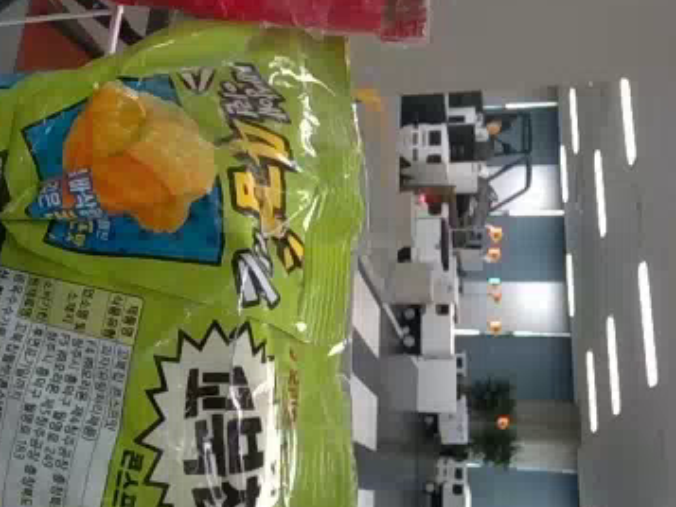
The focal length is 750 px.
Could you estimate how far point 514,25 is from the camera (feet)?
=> 6.6 ft
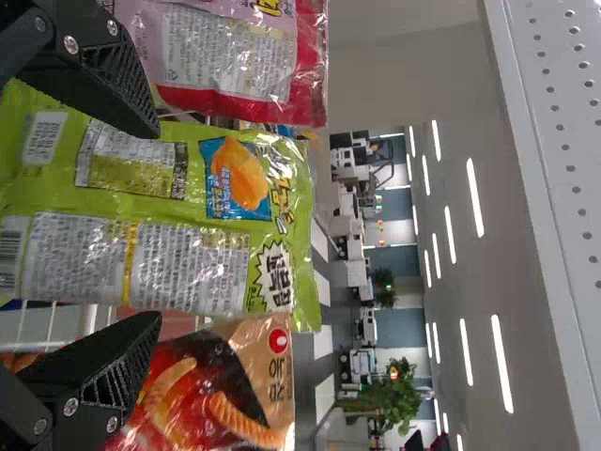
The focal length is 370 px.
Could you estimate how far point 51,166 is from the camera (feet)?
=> 0.7 ft
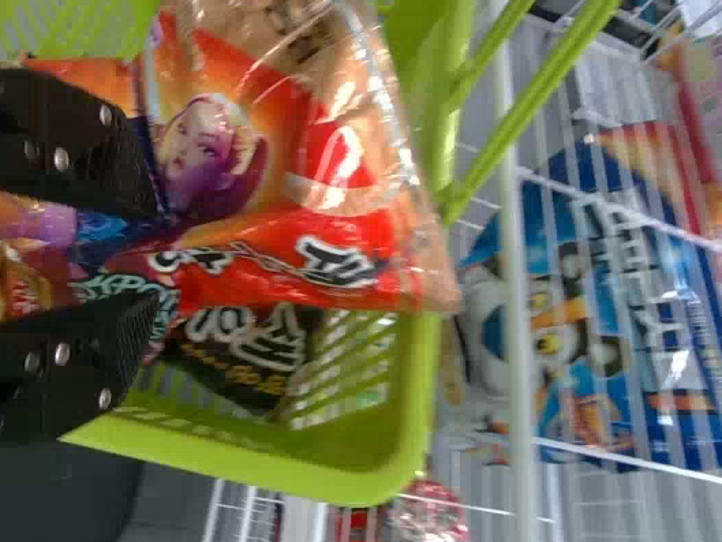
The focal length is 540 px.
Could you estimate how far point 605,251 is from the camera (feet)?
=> 1.4 ft
